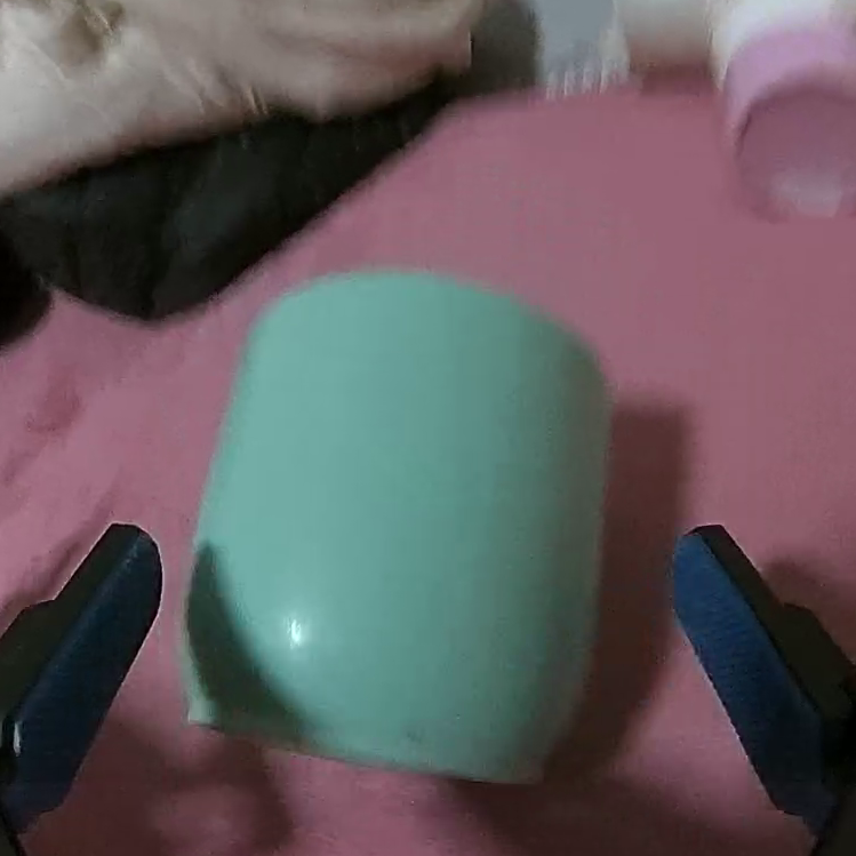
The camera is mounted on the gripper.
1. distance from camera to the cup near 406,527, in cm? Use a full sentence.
The estimated depth of the cup near 406,527 from the camera is 11.4 centimeters.
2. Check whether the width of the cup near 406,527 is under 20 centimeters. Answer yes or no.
Yes
